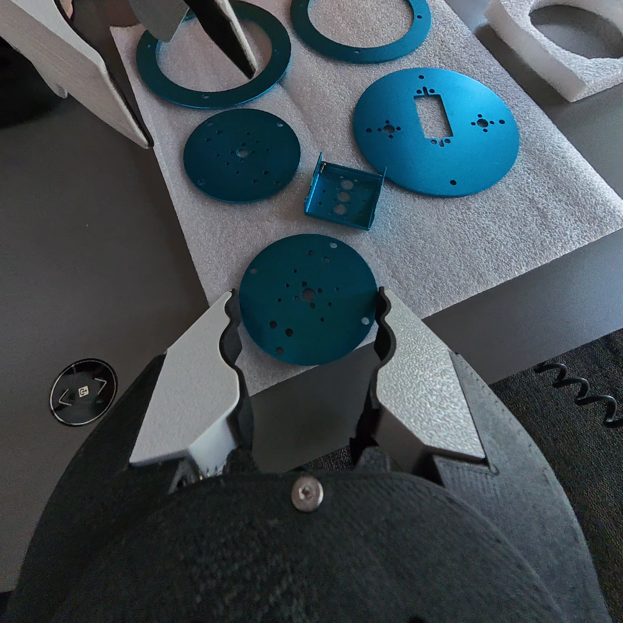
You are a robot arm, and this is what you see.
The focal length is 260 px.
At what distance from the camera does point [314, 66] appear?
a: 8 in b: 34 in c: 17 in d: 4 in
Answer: a
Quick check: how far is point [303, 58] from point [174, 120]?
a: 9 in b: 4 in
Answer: b
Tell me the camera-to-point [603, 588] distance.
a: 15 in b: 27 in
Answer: b
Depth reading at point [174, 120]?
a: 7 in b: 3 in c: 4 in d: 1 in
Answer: a
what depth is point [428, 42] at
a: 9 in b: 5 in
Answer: a
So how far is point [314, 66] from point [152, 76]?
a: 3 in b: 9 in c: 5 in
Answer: c
